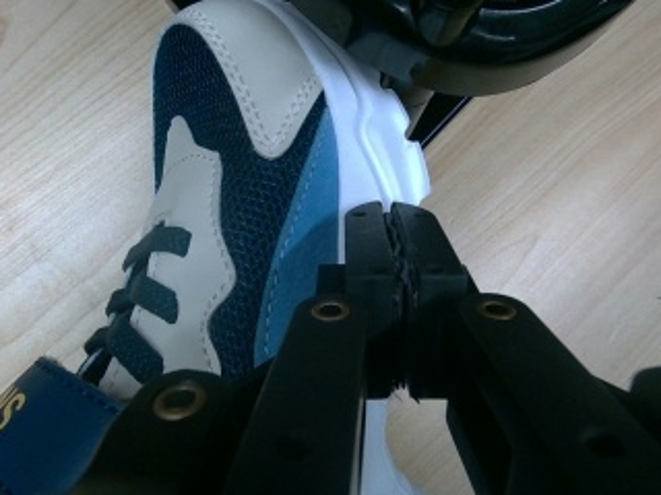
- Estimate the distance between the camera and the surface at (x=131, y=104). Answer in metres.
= 0.200
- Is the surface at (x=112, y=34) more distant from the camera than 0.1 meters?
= yep
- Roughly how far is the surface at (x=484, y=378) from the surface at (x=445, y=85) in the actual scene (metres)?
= 0.068
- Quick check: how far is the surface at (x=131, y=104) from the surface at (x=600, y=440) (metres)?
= 0.209
